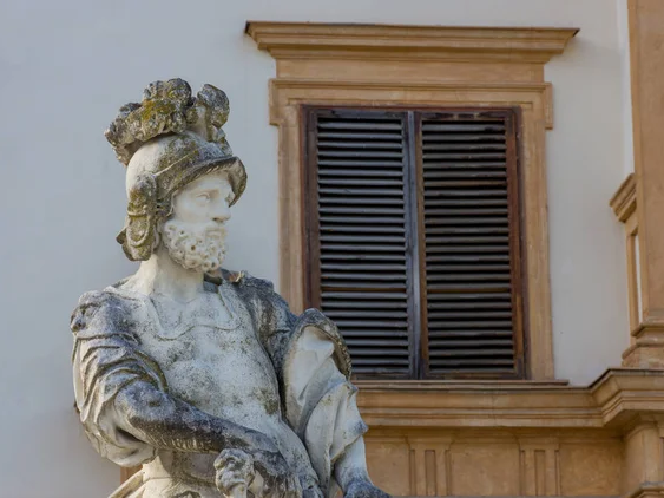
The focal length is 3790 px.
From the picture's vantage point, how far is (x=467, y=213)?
1992cm

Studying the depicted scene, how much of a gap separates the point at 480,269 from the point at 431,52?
3.83 ft

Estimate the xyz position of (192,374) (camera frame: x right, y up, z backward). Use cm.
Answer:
(-33, -30, -909)

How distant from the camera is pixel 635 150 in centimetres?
1948

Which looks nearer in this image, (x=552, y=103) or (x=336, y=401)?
(x=336, y=401)

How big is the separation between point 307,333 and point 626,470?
10.3 meters

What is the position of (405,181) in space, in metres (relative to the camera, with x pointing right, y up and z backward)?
(0.38, 0.36, -19.87)

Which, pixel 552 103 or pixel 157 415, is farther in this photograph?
pixel 552 103

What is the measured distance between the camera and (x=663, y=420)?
62.0 ft

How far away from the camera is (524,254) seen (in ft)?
65.3

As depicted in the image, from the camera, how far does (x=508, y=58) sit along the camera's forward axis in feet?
65.2

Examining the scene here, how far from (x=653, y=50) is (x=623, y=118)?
68cm

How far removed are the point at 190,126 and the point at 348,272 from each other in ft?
34.4

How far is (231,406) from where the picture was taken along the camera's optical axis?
909 centimetres

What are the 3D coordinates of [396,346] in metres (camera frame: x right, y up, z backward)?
(0.34, -0.51, -19.76)

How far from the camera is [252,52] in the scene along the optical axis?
19725 mm

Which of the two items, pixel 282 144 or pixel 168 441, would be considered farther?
pixel 282 144

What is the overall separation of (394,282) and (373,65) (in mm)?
1138

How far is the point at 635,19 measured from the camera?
1946cm

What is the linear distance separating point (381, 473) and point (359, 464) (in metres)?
10.1

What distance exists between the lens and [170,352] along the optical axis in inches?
359
